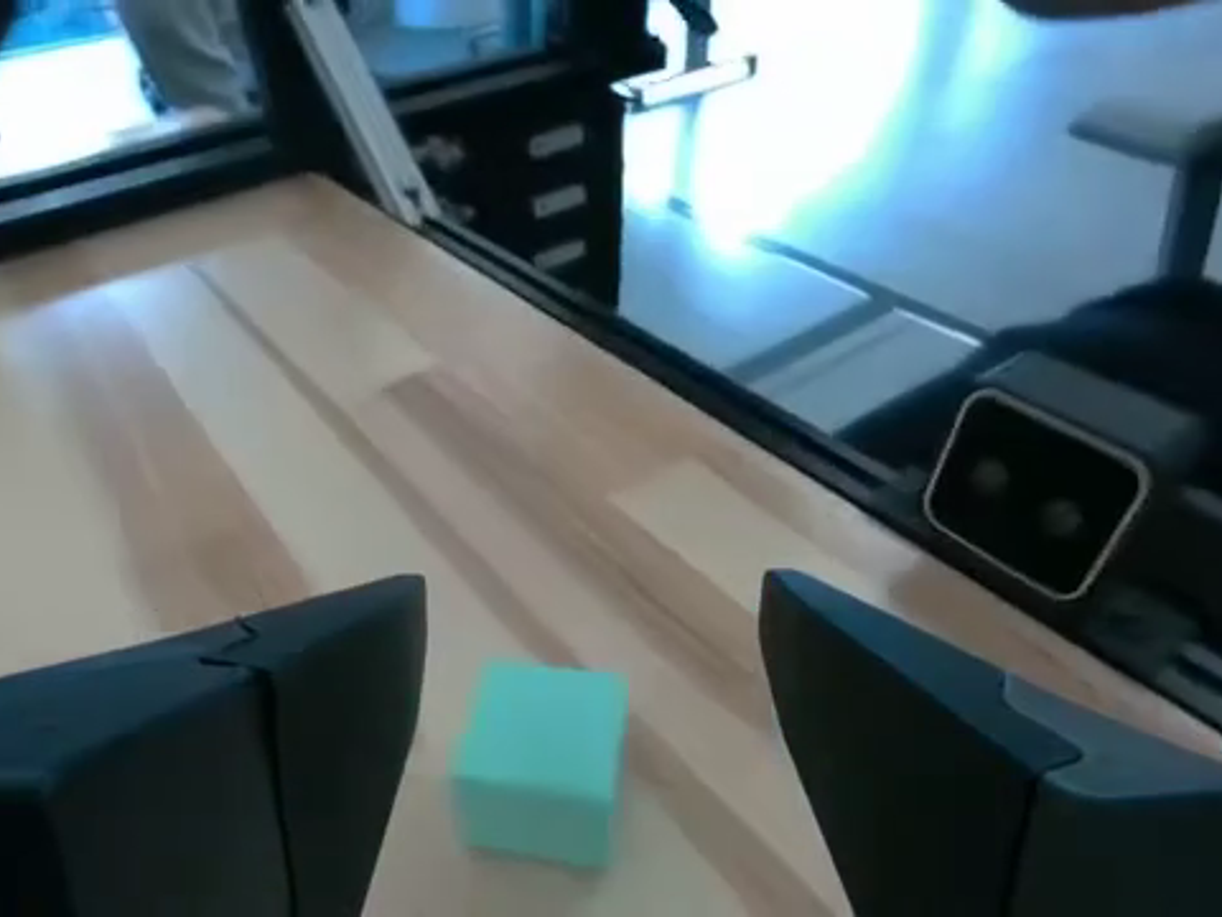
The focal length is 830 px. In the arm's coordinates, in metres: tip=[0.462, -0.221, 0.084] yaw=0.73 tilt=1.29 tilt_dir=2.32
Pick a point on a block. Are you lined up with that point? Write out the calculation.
Block: pixel (538, 750)
Where the gripper would land, going straight down: (596, 825)
Error right in the image ≈ -0.009 m
Error up in the image ≈ 0.012 m
Image right, in the arm's axes = (cos(yaw), sin(yaw)) = (cos(0.73), sin(0.73)) = (0.745, 0.667)
Image up, in the arm's axes = (-sin(yaw), cos(yaw)) = (-0.667, 0.745)
Move = error right × image right + error up × image up = -0.009 × (0.745, 0.667) + 0.012 × (-0.667, 0.745) = (-0.015, 0.003) m
New position = tip + move = (0.462, -0.221) + (-0.015, 0.003) = (0.447, -0.218) m
Length of the move = √((-0.015)² + 0.003²) = 0.015 m
Lined up (within 0.02 m)? 0.015 < 0.02, so yes
